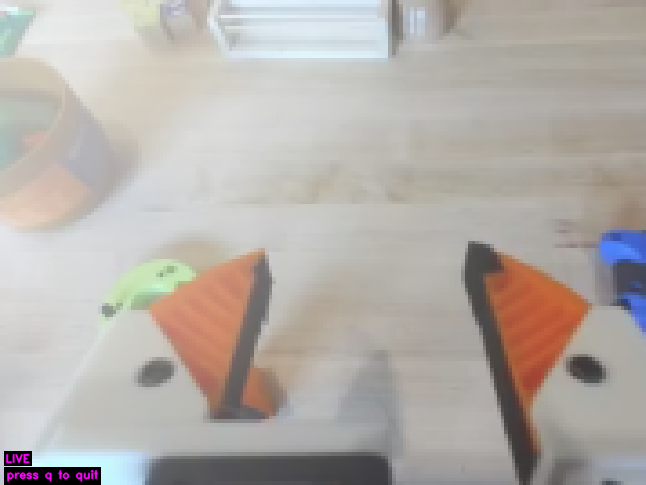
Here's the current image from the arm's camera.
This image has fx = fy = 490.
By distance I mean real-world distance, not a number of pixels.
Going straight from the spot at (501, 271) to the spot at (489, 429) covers 11 in.
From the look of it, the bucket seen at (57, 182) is 17 in from the camera.
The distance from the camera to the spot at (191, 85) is 22 in.
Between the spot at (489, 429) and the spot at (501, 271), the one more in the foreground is the spot at (501, 271).
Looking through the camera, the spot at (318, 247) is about 17 in away.
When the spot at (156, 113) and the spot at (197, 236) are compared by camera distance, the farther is the spot at (156, 113).
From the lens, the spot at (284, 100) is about 21 in away.
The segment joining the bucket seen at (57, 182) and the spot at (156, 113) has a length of 6 in.
